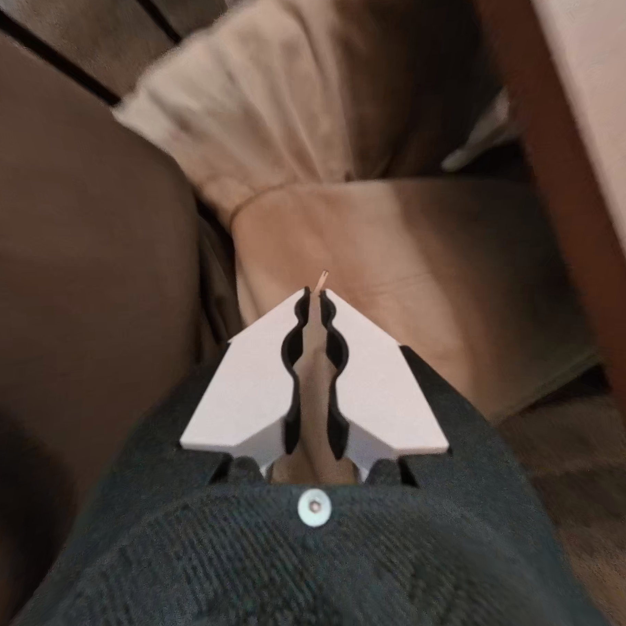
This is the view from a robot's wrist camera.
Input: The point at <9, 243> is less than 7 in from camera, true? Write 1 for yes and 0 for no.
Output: 1
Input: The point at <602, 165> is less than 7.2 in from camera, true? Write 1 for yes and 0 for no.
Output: 1
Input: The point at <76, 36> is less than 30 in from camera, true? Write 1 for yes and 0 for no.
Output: 0
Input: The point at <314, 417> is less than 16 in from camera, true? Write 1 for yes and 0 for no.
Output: 1
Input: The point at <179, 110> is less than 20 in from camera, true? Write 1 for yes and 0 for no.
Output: 1
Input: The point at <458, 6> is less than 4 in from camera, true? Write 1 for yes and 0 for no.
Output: 0
